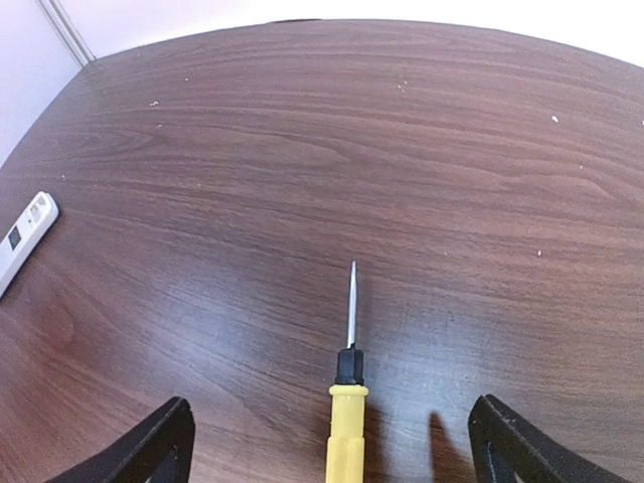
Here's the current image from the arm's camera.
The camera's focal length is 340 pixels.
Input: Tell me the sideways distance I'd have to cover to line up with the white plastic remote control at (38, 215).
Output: left by 301 mm
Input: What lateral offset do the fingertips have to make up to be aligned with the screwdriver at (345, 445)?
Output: right by 7 mm
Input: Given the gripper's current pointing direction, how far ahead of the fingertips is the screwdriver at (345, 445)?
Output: roughly 23 mm
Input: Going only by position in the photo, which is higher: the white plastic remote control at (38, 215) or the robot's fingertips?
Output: the white plastic remote control at (38, 215)
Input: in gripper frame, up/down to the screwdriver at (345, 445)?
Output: down by 50 mm
